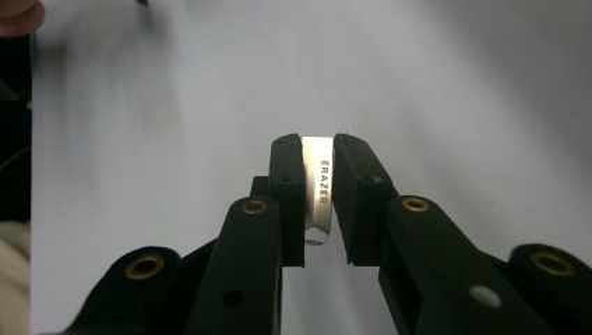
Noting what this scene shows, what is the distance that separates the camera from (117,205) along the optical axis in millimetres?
184

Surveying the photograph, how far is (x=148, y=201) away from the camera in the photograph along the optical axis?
17.8 centimetres

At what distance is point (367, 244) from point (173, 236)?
0.390 feet

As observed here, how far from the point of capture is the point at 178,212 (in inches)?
6.64

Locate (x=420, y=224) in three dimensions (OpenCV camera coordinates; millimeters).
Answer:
(28, 13, 68)

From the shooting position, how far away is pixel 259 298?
5.0 cm

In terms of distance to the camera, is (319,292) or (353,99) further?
(353,99)

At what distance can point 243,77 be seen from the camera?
0.613 feet

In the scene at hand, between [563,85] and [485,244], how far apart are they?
78mm

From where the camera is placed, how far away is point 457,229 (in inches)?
2.58

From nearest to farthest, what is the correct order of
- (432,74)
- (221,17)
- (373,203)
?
(373,203), (432,74), (221,17)

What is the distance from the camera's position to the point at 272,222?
0.070 meters

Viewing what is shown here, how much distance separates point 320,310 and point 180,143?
124mm

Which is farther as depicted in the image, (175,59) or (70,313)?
(175,59)

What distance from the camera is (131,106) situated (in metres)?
0.210

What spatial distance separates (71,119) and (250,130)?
0.505ft

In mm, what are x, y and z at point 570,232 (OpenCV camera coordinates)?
(102, 24, 112)
